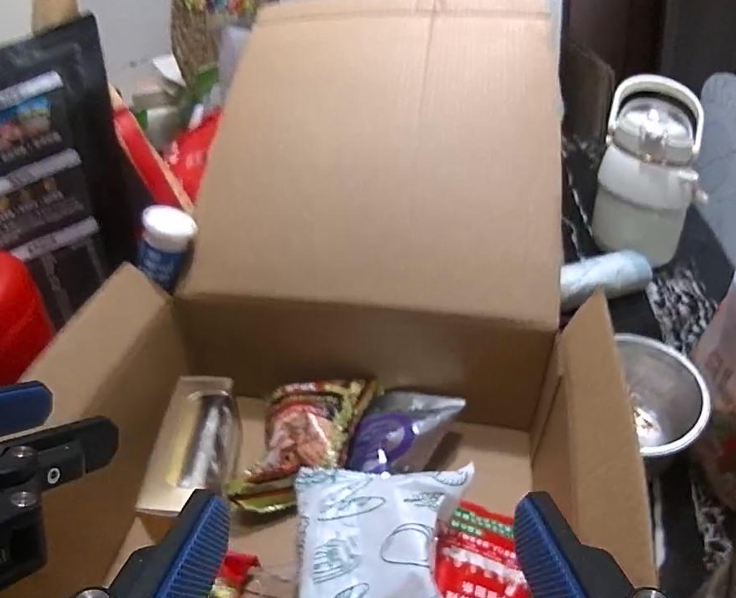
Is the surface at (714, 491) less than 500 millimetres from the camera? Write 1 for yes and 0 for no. 1
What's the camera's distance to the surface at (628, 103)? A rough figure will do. The picture puts the surface at (628, 103) at a depth of 437 millimetres.
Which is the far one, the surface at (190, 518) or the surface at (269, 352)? Comparing how far the surface at (190, 518) and the surface at (269, 352) are from the camera, the farther is the surface at (269, 352).
